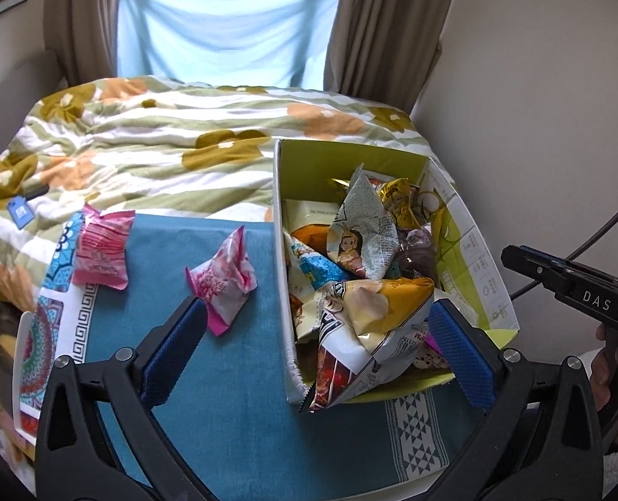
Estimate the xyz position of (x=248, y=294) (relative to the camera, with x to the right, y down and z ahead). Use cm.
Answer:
(-7.8, 5.8, 33.1)

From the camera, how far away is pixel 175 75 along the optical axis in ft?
3.370

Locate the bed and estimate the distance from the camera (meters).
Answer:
(158,143), 0.753 meters

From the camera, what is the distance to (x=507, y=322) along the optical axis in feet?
0.755

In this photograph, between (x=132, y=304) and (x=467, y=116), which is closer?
(x=132, y=304)

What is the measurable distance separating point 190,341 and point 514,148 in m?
0.978

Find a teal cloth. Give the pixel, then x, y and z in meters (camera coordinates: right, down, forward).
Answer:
(234, 411), at (-0.086, 0.187, 0.252)

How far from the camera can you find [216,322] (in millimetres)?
299

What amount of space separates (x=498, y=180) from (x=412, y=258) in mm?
734

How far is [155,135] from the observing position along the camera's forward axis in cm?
74.5

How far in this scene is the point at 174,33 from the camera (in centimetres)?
84.4

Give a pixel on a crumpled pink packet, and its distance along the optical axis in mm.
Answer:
(224, 279), 301 mm

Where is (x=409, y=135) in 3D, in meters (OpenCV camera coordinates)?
(0.438, -0.496, 1.004)

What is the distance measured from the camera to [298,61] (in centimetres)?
116.5

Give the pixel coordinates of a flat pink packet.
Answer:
(100, 247)

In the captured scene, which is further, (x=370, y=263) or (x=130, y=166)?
(x=130, y=166)

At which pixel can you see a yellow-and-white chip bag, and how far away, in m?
[374,318], 0.159 m

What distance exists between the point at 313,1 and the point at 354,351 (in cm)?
149.4

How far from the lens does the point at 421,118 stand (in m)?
1.196

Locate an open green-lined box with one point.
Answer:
(349, 165)

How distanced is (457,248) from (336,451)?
30.6 centimetres

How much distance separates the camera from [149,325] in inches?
11.35

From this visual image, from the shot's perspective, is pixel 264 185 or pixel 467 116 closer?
pixel 264 185
